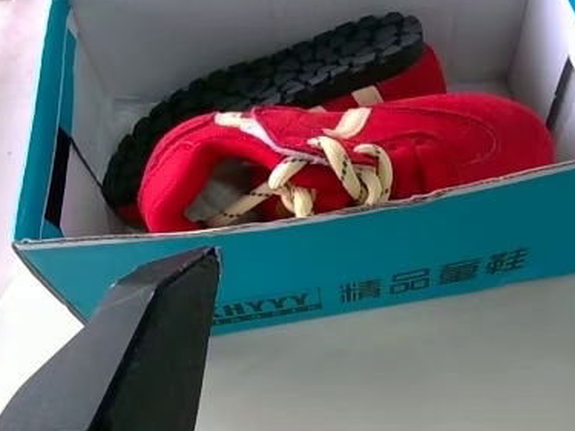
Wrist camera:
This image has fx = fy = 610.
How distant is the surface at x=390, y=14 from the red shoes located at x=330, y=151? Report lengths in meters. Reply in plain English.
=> Around 0.104 m, point to point.
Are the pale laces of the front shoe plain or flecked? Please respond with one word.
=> Flecked
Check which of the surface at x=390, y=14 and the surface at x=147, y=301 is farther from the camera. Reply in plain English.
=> I'd go with the surface at x=390, y=14.
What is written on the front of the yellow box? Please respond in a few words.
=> The box is blue, not yellow.
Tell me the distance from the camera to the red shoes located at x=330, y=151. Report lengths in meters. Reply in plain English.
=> 0.197 m, roughly.
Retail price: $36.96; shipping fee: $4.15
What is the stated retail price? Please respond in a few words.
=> $36.96
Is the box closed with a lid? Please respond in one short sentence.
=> No, the box is open.
